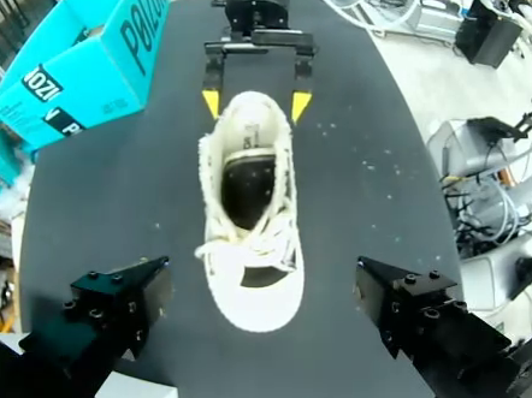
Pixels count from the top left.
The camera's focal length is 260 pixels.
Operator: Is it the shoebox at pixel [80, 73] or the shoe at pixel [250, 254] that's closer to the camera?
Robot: the shoe
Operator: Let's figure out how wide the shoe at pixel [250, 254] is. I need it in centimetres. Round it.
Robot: 7 cm
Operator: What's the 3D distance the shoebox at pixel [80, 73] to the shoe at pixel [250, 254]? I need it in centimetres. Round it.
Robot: 32 cm
